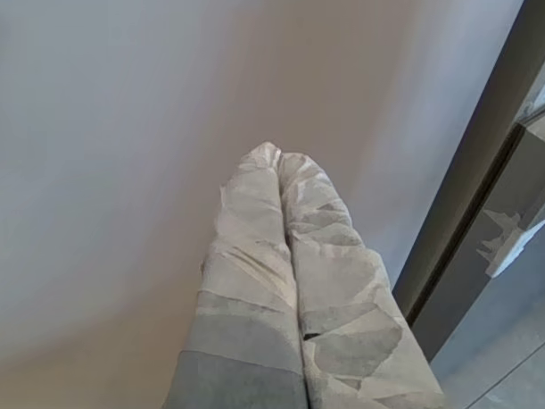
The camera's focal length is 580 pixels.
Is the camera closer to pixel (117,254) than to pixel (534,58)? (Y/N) Y
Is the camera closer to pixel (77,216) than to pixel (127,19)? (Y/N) N
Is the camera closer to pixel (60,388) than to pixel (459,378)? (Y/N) Y
